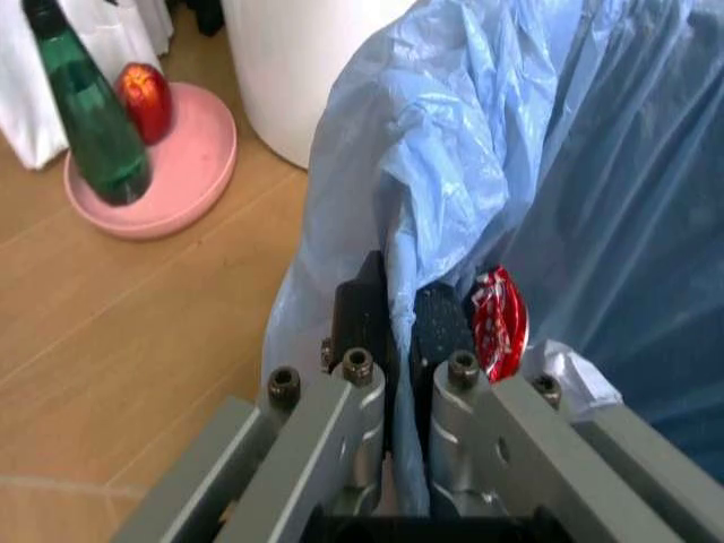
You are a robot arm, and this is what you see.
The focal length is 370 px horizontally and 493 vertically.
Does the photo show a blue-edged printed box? No.
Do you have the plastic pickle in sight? No.
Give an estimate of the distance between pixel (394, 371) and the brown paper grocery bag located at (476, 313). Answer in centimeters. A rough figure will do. I can't tell, because I don't see any brown paper grocery bag.
